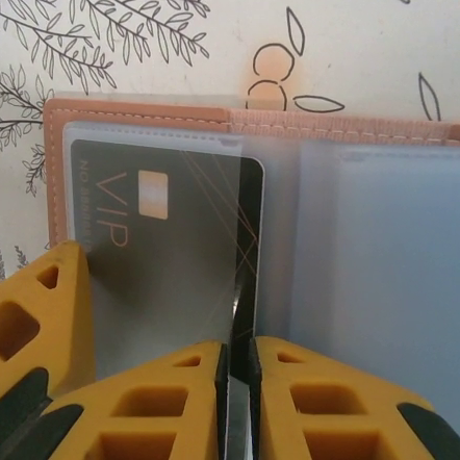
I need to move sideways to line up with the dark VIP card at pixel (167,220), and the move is 0.017 meters left.
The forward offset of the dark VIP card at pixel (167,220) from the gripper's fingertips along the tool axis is 0.017 meters.
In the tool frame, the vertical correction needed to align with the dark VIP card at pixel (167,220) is 0.027 meters up.
